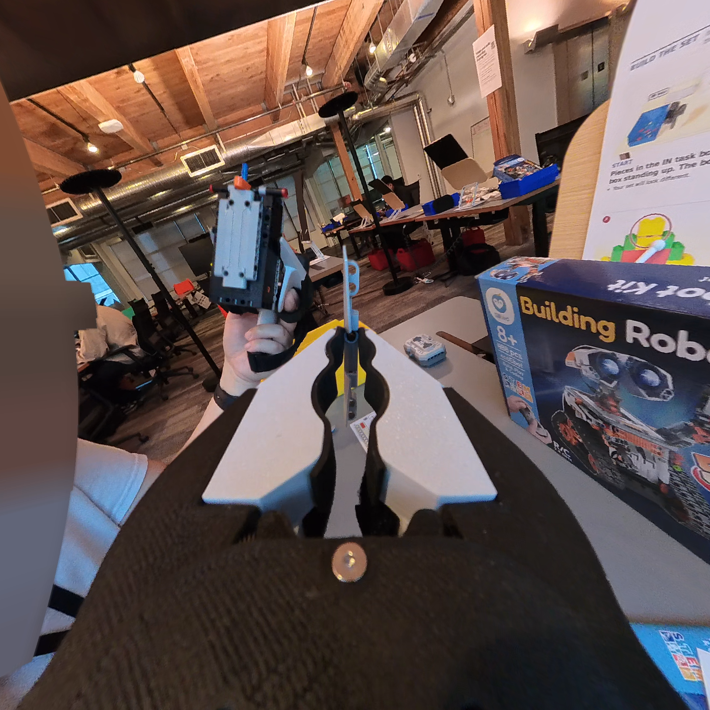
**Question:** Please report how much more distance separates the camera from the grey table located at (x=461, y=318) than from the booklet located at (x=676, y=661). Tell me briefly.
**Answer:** Approximately 56.8 cm.

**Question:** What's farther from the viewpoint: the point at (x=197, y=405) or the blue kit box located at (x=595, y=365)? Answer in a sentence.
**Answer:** The more distant is the point at (x=197, y=405).

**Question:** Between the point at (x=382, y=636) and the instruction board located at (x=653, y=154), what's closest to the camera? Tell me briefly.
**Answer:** the point at (x=382, y=636)

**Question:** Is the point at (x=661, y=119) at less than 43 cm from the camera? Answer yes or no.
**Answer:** Yes

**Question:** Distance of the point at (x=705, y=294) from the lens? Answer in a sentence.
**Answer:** That's 17.5 cm.

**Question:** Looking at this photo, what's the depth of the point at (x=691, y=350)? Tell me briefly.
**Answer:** 17.5 cm from the camera.

